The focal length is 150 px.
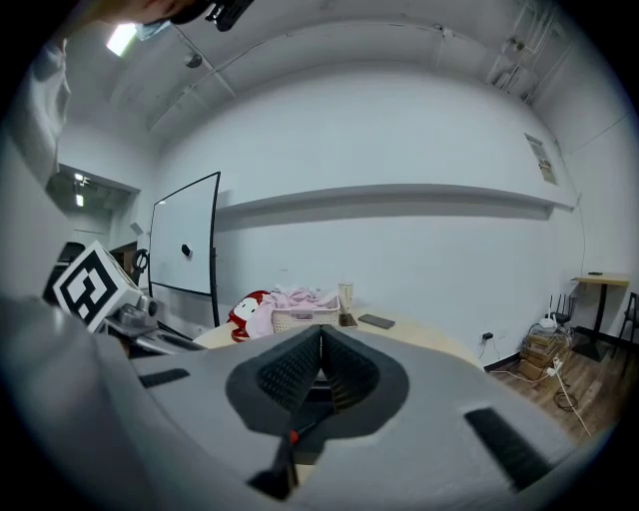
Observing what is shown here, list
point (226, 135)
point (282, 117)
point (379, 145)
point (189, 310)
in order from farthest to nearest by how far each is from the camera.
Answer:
point (189, 310)
point (226, 135)
point (282, 117)
point (379, 145)

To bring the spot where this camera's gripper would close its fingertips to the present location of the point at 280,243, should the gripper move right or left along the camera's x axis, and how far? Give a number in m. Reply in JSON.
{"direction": "left", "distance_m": 0.295}

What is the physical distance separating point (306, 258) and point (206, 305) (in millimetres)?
1129

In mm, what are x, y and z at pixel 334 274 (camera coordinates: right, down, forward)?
(92, 149, 987)

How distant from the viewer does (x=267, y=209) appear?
3.671 feet

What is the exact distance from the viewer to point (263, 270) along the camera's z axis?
3.647ft

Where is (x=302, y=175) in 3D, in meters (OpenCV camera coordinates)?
(-0.124, -0.508, 0.921)

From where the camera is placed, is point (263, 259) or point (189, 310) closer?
point (263, 259)

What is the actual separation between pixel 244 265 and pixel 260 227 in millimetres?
347

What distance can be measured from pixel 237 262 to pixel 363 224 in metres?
1.05

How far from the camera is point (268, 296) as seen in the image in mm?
570

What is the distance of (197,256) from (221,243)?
0.34 m

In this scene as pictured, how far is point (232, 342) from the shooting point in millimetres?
471

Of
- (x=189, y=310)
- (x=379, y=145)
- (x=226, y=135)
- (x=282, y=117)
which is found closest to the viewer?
(x=379, y=145)

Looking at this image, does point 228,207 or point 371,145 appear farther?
point 228,207

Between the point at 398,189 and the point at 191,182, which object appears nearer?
the point at 398,189

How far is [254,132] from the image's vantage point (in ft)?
3.46

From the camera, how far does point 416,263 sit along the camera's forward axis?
0.87m

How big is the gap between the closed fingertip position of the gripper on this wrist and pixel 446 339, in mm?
605

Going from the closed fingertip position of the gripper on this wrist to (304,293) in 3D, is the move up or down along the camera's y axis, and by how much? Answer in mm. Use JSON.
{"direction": "down", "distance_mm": 111}

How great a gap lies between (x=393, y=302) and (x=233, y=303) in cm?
126.4

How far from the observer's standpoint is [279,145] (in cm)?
98.1

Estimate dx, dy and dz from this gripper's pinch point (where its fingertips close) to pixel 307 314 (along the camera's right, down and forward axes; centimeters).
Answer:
(-3.9, 15.0, 36.2)

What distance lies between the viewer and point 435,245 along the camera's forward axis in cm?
84.0

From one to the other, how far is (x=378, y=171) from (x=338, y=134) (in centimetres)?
40.4

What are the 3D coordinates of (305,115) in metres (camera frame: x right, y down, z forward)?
(-0.128, -1.096, 0.954)

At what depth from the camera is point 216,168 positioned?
1123 millimetres
